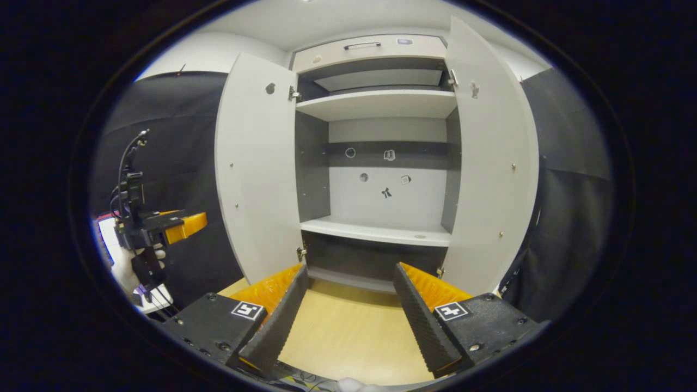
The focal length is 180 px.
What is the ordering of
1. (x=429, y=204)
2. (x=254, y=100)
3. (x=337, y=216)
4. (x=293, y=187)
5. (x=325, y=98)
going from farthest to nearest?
(x=337, y=216) → (x=429, y=204) → (x=293, y=187) → (x=325, y=98) → (x=254, y=100)

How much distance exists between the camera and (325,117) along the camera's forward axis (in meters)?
0.613

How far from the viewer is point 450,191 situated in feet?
1.811

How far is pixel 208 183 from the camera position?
922 mm

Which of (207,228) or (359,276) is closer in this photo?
(359,276)

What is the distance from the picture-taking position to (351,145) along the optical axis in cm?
72.2

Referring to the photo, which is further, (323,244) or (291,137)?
(323,244)

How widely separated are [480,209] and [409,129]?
0.499 metres

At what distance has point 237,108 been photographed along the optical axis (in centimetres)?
29.3

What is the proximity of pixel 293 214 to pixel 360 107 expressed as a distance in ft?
1.456

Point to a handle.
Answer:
(361, 45)

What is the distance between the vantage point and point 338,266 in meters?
0.670

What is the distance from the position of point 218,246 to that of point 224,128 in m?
1.167

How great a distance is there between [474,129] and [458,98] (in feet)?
0.431

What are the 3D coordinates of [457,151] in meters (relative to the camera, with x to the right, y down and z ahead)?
(0.328, -0.169, 0.446)

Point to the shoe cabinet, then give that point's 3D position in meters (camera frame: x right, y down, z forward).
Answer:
(380, 232), at (0.099, 0.116, 0.547)

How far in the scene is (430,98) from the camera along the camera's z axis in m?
0.342

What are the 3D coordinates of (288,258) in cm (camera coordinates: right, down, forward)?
(-20.6, 22.3, 53.9)

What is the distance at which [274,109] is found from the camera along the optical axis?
1.295 ft
